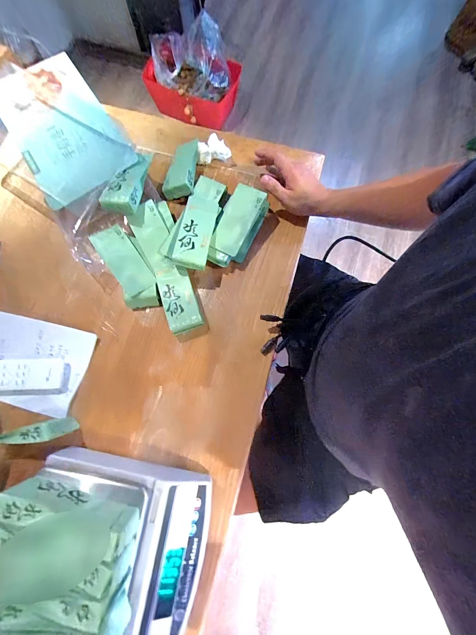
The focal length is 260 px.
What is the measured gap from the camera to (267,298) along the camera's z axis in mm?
473

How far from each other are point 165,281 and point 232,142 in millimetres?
346

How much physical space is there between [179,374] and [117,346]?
0.408ft

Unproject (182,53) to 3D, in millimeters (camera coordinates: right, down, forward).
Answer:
(-401, -1906, 1857)

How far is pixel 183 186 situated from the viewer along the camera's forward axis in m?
0.493

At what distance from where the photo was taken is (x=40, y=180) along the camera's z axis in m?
0.482

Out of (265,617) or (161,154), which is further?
(265,617)

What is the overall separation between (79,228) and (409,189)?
582 millimetres

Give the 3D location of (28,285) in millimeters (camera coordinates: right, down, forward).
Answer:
(-413, -63, 506)

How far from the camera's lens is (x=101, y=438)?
41.6 centimetres

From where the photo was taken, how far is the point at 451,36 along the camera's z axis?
173.8cm

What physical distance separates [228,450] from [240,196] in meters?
0.442

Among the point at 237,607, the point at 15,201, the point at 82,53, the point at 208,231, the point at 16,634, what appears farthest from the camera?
the point at 82,53

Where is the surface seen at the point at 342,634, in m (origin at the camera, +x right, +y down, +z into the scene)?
(0.384, 1.161, 0.942)

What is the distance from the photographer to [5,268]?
51.0cm

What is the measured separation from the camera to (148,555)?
0.332 m

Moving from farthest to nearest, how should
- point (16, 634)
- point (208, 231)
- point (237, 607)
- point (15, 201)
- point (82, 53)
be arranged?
point (82, 53) > point (237, 607) > point (15, 201) > point (208, 231) > point (16, 634)

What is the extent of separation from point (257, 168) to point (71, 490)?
2.052 ft

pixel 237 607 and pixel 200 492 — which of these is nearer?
pixel 200 492

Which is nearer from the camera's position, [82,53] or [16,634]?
[16,634]

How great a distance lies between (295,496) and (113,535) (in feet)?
1.176

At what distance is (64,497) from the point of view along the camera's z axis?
0.304 metres

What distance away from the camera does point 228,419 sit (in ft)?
1.431
